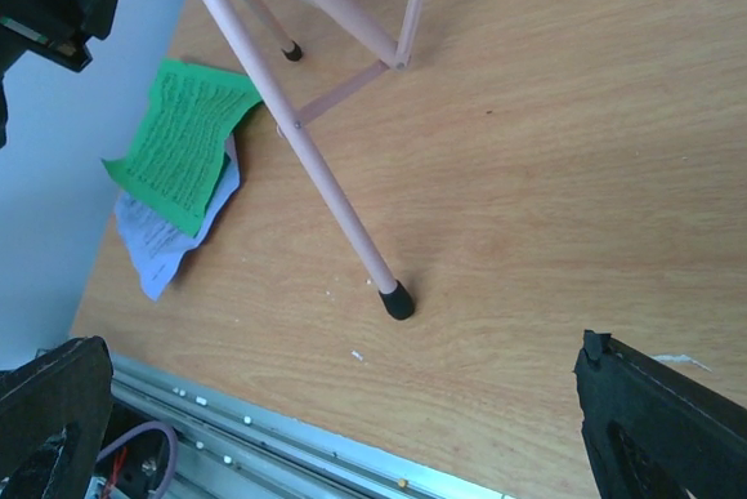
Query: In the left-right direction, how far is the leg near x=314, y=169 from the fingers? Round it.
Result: 0.02 meters to the left.
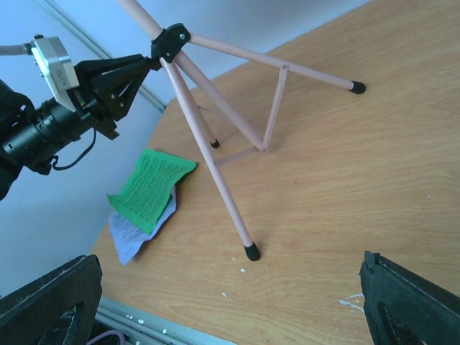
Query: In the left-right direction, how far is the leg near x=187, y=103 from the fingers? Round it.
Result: 0.06 meters to the left.
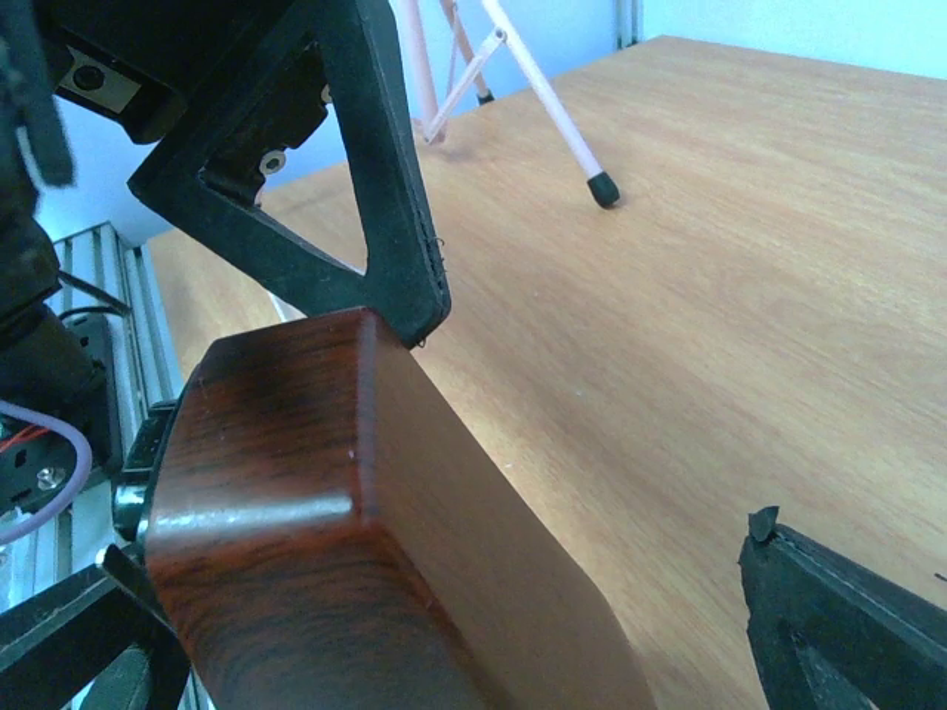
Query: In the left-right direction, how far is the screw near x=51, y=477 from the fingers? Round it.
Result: 0.25 meters to the left.
